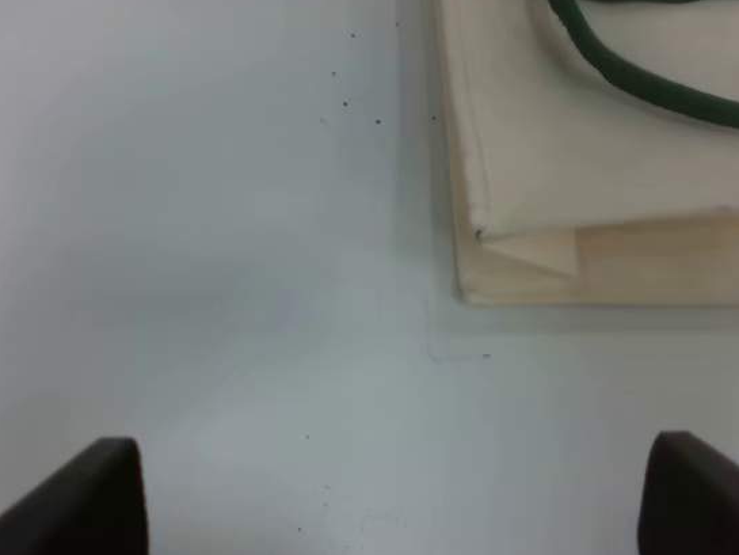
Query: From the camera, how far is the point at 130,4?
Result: Somewhere near 55.4 cm.
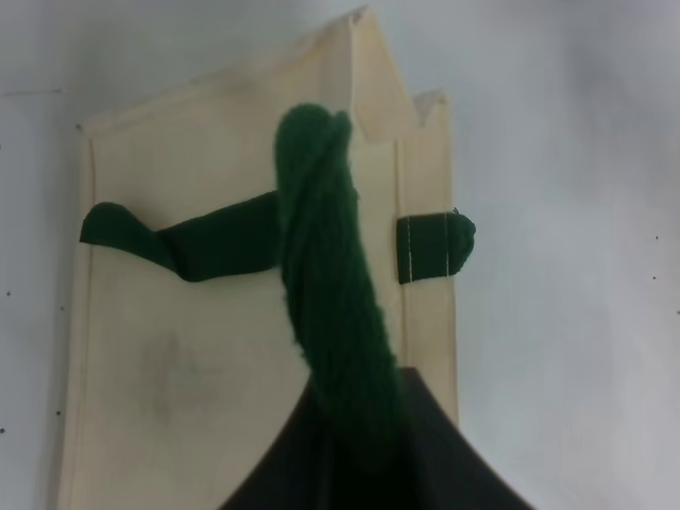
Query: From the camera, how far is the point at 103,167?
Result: Somewhere near 44.7 cm.
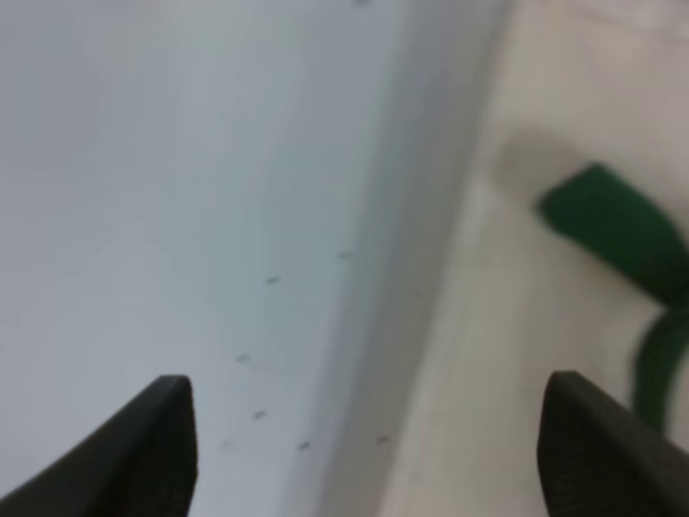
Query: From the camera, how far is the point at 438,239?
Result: Somewhere near 27.7 cm.
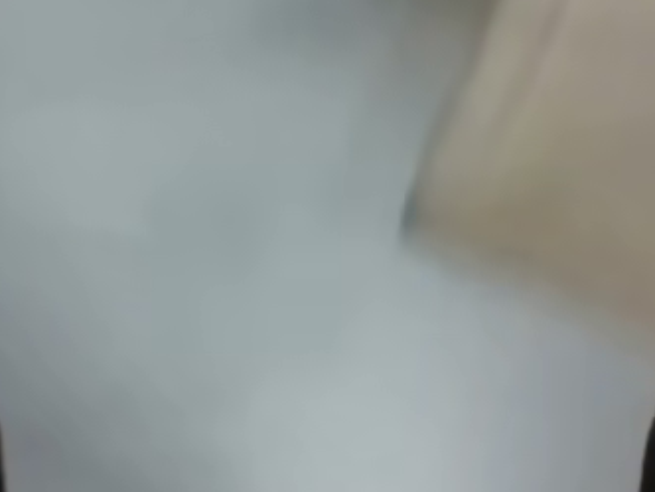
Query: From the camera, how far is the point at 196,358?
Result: Somewhere near 30.4 cm.
